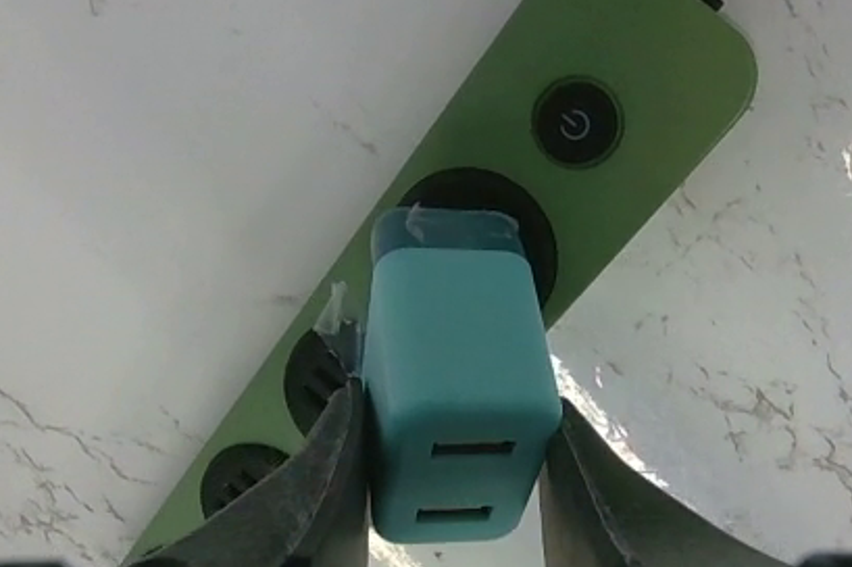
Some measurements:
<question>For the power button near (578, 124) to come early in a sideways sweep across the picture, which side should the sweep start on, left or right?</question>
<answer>Right</answer>
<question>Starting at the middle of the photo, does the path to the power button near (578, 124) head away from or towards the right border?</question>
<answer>Towards</answer>
